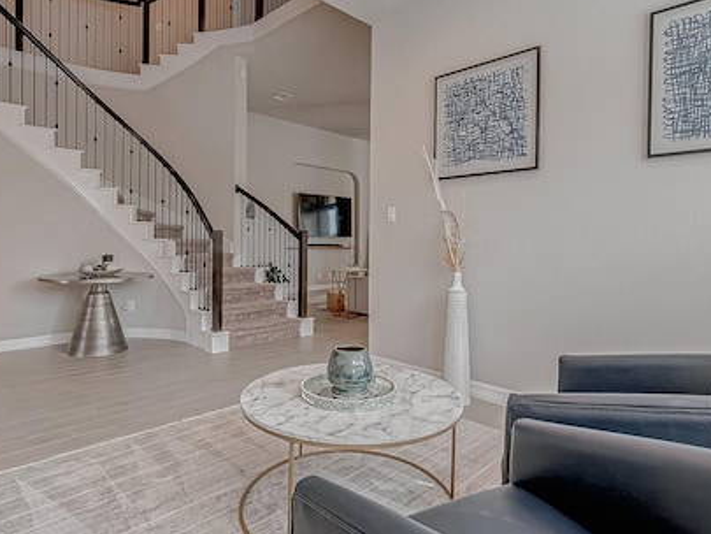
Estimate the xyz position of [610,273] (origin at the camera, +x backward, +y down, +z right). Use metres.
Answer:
(-2.60, 0.03, 1.39)

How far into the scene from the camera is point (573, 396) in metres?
1.38

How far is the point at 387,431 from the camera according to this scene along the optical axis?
153cm

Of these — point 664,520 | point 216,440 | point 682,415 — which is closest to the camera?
point 664,520

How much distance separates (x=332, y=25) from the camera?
14.9ft

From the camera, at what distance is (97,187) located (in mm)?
4840

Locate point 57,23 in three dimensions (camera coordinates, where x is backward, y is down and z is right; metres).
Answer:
(-6.10, -3.36, -4.13)

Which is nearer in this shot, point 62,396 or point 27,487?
point 27,487

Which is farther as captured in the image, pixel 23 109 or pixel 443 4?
pixel 23 109

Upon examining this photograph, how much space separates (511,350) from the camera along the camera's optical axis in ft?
9.96

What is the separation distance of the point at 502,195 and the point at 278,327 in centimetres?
291

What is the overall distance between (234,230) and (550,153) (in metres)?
3.88

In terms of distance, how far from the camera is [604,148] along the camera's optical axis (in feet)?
8.46

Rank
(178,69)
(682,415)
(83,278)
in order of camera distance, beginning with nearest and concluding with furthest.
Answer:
(682,415), (83,278), (178,69)

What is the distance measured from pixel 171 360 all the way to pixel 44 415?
1.36 meters

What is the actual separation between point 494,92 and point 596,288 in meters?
1.39

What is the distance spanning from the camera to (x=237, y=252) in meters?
5.74

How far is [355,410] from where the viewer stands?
170cm

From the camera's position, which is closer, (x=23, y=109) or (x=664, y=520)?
(x=664, y=520)

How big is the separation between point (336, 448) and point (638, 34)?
100 inches

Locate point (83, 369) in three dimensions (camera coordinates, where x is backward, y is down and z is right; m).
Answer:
(-3.76, 0.84, -2.25)

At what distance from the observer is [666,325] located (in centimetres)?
242

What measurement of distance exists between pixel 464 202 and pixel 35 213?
4.16m
